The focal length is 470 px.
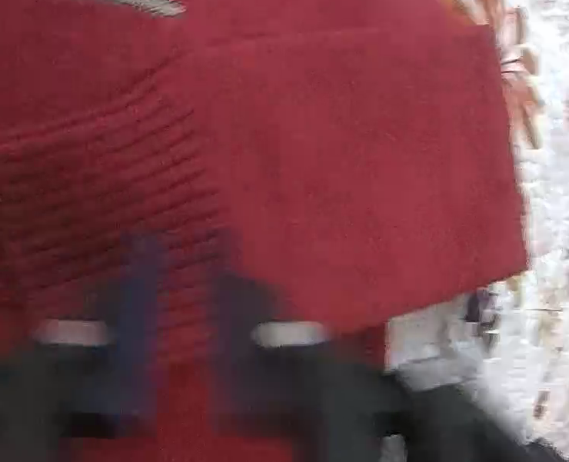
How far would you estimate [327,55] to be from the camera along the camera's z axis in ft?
0.596

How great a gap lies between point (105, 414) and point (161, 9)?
0.127m

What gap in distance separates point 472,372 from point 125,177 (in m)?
0.255

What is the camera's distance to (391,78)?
0.202 m

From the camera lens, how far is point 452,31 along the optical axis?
0.768 ft

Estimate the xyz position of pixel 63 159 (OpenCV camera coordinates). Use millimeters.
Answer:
(-61, -19, 121)

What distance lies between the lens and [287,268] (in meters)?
0.171

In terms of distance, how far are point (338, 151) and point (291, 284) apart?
5.4 cm

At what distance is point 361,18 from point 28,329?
0.644 ft

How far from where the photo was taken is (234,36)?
16.3 centimetres

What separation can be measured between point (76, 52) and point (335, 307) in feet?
0.428

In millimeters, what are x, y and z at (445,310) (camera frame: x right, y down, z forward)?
(94, 49, 264)

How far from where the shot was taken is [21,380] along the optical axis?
70mm

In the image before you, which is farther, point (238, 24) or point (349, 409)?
point (238, 24)

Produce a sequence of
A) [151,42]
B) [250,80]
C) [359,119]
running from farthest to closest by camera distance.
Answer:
1. [359,119]
2. [250,80]
3. [151,42]

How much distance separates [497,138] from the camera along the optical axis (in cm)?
24.7

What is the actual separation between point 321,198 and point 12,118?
0.112 metres

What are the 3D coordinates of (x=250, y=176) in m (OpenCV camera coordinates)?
(-0.012, -0.019, 0.160)

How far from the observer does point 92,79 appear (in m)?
0.126

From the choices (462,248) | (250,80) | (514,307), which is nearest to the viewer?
(250,80)

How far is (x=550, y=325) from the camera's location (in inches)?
15.75

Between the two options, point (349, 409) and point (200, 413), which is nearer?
point (349, 409)

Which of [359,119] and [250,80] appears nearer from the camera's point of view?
[250,80]
